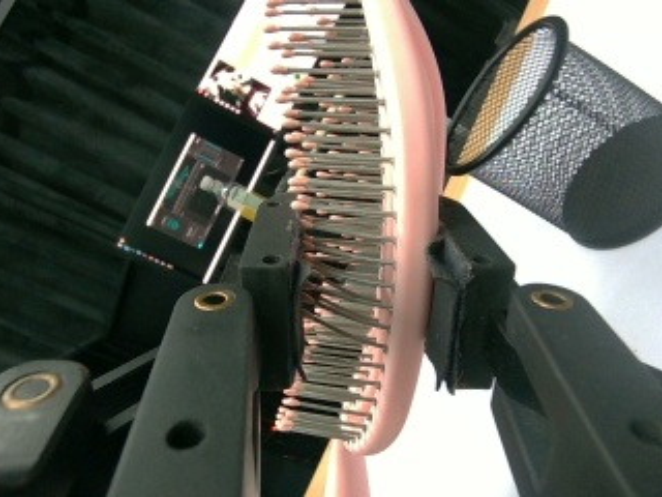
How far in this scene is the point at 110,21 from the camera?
1.96m

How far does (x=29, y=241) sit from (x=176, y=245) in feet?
2.43

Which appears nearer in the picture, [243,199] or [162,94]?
[243,199]

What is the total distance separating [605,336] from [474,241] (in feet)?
0.10

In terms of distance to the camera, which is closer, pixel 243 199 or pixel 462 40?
pixel 243 199

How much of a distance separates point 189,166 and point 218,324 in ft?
5.39

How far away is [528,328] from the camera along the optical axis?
2.77 inches

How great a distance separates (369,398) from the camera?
0.11 meters

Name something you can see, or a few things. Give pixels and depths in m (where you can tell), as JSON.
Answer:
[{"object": "pink hairbrush", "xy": [377, 208], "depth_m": 0.099}, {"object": "mesh cup", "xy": [574, 156]}]

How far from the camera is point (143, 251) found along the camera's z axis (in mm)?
1558

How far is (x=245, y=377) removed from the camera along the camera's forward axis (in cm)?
6.1

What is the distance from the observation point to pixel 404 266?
0.09 metres

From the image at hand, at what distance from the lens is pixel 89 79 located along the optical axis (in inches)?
75.25

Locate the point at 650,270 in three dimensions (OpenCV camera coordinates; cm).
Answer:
(15.7, 1.1, 22.0)

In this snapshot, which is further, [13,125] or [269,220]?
[13,125]

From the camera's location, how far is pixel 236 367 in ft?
0.21

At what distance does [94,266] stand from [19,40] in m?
1.00

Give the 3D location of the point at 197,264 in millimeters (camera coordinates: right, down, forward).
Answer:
(-477, 55, 1600)
